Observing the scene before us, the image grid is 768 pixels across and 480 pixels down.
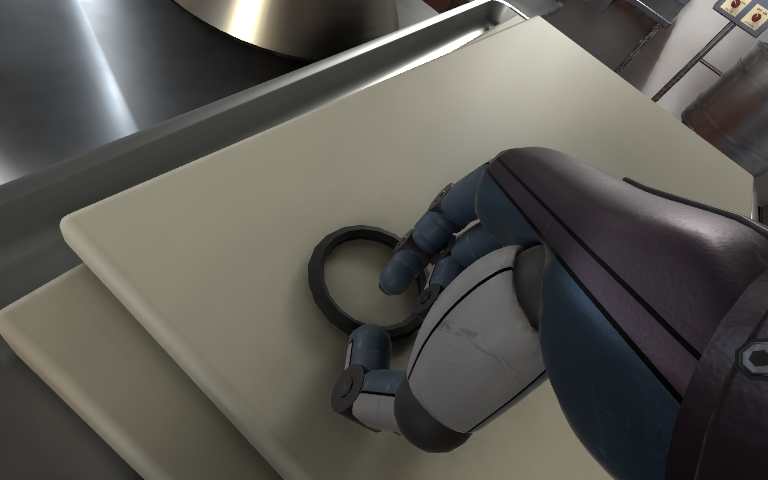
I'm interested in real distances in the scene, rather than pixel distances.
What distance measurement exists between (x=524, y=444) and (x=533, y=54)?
316mm

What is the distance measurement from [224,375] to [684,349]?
4.64 inches

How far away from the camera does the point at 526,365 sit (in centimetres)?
7.5

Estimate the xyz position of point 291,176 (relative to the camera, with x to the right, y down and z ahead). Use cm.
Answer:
(-4.0, -2.7, 18.3)

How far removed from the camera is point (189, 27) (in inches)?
14.58

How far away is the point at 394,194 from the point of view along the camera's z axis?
20.0 centimetres

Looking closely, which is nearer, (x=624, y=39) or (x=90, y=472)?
(x=90, y=472)

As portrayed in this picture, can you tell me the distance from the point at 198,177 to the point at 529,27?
13.68 inches

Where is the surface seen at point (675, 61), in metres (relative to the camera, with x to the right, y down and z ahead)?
(2.263, -1.386, 3.321)

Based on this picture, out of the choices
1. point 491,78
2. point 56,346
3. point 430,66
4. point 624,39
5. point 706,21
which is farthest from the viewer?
point 624,39

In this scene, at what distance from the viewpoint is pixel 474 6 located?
1.421 feet

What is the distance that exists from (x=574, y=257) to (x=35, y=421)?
6.83 inches

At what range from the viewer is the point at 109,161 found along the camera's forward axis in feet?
0.601

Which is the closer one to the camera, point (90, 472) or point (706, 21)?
point (90, 472)

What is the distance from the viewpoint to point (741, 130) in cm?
260.5

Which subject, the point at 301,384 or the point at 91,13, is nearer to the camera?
the point at 301,384

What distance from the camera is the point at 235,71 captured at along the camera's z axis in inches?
14.14

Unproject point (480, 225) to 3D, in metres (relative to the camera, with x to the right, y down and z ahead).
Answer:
(0.031, -0.005, 0.140)

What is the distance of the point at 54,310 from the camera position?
0.441 feet

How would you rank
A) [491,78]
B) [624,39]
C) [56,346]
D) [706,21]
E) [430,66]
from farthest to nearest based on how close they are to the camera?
[624,39] > [706,21] > [491,78] > [430,66] > [56,346]

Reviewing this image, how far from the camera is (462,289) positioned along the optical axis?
81 millimetres

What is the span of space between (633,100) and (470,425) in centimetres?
39.3

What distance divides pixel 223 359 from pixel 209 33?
34.4cm
